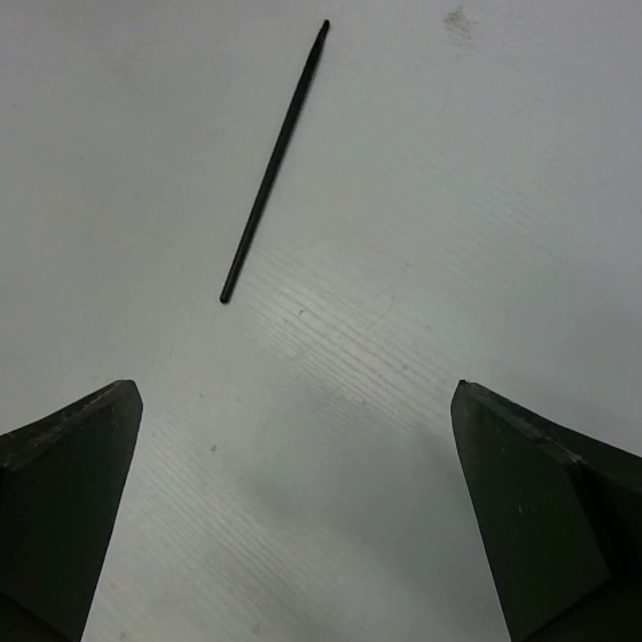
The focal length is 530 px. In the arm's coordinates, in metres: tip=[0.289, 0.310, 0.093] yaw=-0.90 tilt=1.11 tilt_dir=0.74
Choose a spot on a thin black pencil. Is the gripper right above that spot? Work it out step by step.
Thin black pencil: at (280, 147)
Where the gripper would land: (324, 414)
Error right in the image: about -0.019 m
Error up in the image: about 0.132 m
Image right, in the arm's axes = (cos(yaw), sin(yaw)) = (cos(-0.90), sin(-0.90)) = (0.622, -0.783)
Image up, in the arm's axes = (-sin(yaw), cos(yaw)) = (0.783, 0.622)
Move = error right * image right + error up * image up = -0.019 * (0.622, -0.783) + 0.132 * (0.783, 0.622) = (0.092, 0.097) m
New position = tip + move = (0.289, 0.310) + (0.092, 0.097) = (0.381, 0.407) m
Distance to move = sqrt(0.092^2 + 0.097^2) = 0.134 m
Lined up (within 0.02 m)? 0.134 >= 0.02, so no
